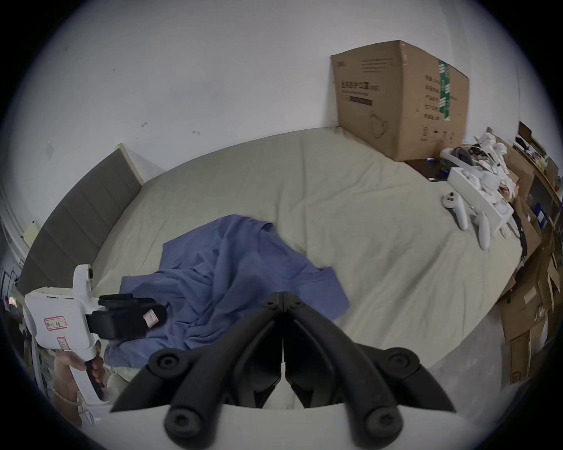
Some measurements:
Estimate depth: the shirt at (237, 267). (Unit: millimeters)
About 298 millimeters.
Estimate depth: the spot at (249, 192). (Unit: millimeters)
About 518 millimeters.
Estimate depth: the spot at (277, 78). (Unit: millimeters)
About 713 millimeters.
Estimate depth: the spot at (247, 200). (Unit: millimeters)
About 488 millimeters.
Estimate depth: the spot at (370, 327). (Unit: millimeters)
About 206 millimeters.
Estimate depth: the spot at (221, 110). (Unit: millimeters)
About 801 millimeters.
